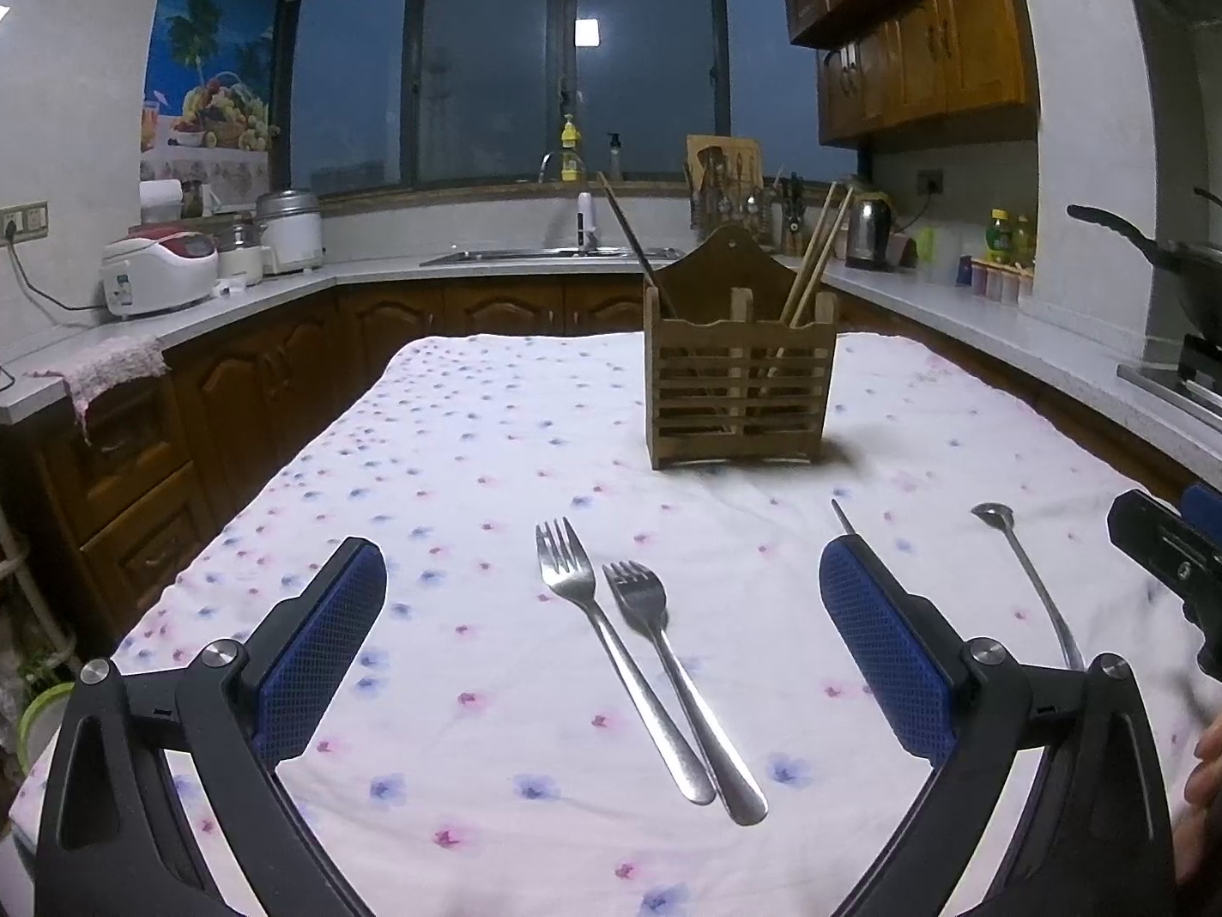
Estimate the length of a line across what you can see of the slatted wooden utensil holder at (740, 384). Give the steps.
Actual size ≈ 18.7 cm
Opposite edges: (739, 235), (743, 459)
Size in the image = √((743 - 739)² + (459 - 235)²) = 224 px
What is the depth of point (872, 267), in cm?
144.3
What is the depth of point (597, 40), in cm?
183.5
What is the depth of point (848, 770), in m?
0.15
